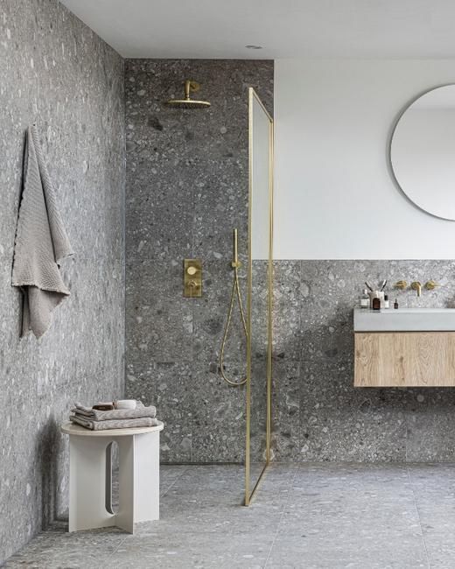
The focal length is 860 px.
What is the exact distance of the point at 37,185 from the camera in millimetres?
3641

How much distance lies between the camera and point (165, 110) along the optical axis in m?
5.31

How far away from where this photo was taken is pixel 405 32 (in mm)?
4641

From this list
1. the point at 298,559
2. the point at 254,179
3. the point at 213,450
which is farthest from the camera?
the point at 213,450

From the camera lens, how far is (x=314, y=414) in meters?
5.36

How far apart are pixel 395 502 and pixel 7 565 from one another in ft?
6.52

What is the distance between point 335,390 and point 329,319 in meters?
0.45

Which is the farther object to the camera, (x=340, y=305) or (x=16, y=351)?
(x=340, y=305)

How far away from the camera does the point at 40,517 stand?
12.8ft

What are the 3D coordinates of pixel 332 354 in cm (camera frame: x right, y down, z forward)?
(65, 43, 535)

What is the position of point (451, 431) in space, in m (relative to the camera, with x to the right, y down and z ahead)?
(1.38, 0.90, 5.30)

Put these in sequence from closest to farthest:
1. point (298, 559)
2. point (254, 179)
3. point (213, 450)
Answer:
1. point (298, 559)
2. point (254, 179)
3. point (213, 450)

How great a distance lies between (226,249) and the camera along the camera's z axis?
529 centimetres

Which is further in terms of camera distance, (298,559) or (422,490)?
(422,490)

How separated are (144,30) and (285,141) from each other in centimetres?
121

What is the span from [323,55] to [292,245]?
117 cm

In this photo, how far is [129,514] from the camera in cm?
393

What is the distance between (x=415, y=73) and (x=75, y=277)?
2486mm

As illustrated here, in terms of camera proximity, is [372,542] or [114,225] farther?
[114,225]

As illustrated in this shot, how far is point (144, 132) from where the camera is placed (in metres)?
5.32

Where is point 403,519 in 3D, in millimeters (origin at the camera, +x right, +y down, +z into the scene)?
(838, 1117, 4094)

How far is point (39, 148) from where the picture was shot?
12.2 ft

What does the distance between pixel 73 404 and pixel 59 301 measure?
32.4 inches
